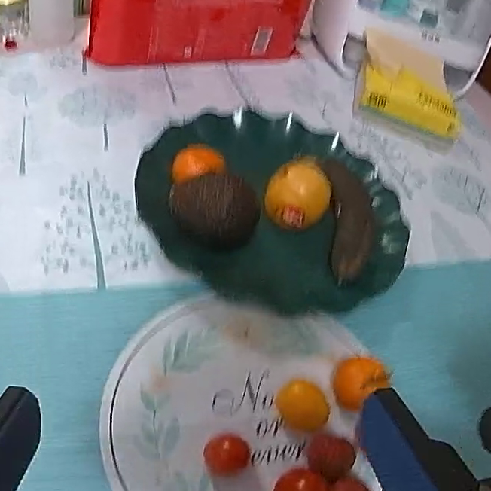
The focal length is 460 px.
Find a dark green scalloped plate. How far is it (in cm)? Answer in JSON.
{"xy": [384, 254], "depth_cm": 37.0}
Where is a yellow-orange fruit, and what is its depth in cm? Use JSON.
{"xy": [297, 194], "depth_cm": 35.7}
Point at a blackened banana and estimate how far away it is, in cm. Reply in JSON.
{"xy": [351, 221], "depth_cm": 36.7}
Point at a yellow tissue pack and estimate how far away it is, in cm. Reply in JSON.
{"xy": [408, 94], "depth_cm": 49.1}
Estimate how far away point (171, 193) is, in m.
0.349
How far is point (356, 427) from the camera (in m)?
0.292
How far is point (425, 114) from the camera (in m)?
0.495
